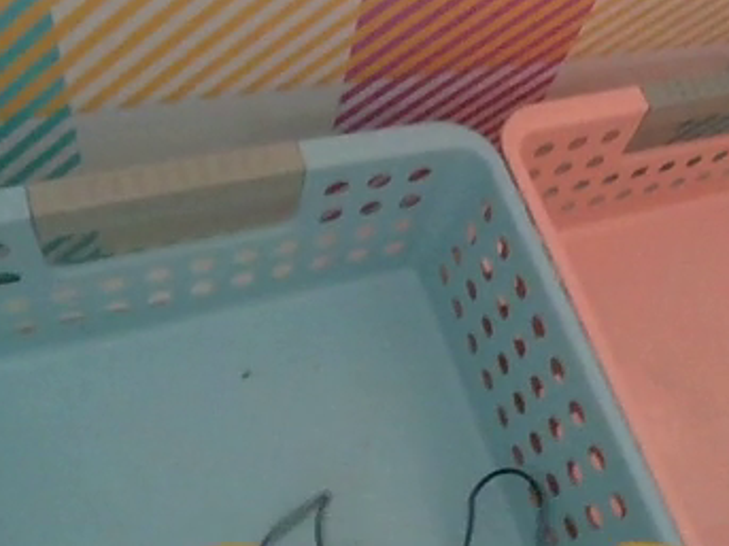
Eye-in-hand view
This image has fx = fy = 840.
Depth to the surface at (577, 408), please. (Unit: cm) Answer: It's roughly 25.8 cm from the lens.
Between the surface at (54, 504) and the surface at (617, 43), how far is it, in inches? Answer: Approximately 10.1 in.
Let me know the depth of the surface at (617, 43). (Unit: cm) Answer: Looks like 31.2 cm.
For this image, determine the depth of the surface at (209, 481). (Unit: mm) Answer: Depth: 289 mm.
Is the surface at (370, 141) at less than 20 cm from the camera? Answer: no
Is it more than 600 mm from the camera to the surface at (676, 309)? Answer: no
